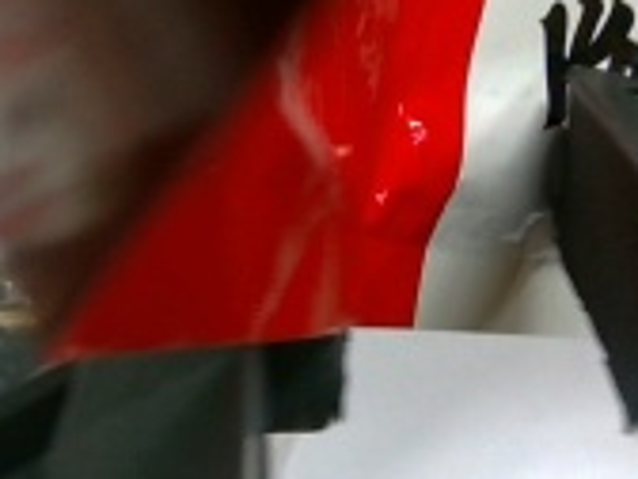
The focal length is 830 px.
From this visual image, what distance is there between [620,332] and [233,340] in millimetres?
38

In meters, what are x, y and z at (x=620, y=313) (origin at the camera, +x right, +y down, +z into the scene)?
(0.030, 0.007, 0.081)

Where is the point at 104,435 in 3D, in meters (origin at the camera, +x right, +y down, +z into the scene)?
(-0.016, 0.014, 0.064)

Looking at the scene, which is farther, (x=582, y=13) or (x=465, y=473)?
(x=465, y=473)

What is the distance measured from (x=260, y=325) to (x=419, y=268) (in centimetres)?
2.6

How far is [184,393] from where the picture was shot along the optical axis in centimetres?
6.8

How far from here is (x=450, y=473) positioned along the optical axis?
0.185 m

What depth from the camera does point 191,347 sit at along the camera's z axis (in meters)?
0.073

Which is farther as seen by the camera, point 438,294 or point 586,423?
point 586,423

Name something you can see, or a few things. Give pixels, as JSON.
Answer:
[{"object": "bag", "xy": [362, 100]}]

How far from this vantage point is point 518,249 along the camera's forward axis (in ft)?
0.313

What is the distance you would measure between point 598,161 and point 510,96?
1.2 cm

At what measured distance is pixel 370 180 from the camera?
8.3 cm

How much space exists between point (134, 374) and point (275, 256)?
0.015 meters

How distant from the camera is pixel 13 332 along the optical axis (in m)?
0.182

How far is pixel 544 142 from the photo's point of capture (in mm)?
92

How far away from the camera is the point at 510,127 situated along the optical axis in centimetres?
8.9

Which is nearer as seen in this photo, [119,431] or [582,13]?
[119,431]
